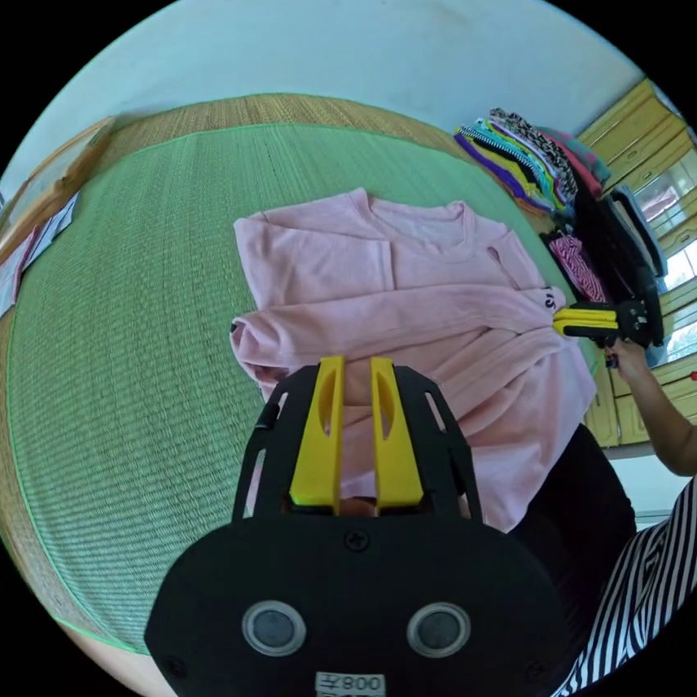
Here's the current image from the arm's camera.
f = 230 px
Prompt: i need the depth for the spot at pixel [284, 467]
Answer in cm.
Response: 6.7 centimetres

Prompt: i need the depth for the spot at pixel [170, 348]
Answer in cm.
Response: 18.2 centimetres

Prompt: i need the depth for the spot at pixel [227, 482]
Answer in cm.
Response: 16.0 centimetres

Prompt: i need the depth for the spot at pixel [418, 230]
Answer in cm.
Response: 33.0 centimetres

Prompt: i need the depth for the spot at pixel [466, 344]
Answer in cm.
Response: 27.3 centimetres

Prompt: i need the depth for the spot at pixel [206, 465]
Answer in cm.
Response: 16.0 centimetres

